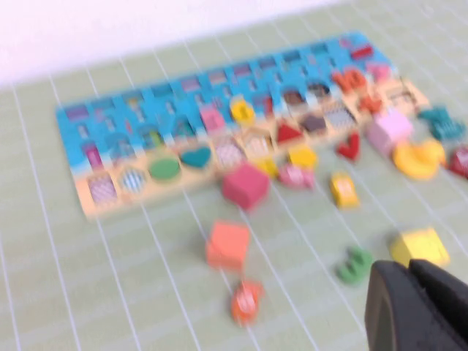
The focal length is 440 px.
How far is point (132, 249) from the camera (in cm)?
45.2
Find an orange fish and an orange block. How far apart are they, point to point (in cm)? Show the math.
Orange fish: pixel (244, 303), depth: about 40.6 cm
Orange block: pixel (228, 244), depth: about 41.4 cm
Difference across the image: about 5.5 cm
Depth difference = 41.4 - 40.6 = 0.8 cm
Distance = sqrt(difference across the image^2 + depth difference^2) = sqrt(5.5^2 + 0.8^2) = 5.6 cm
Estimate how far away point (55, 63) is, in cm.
61.4
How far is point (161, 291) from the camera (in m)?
0.426
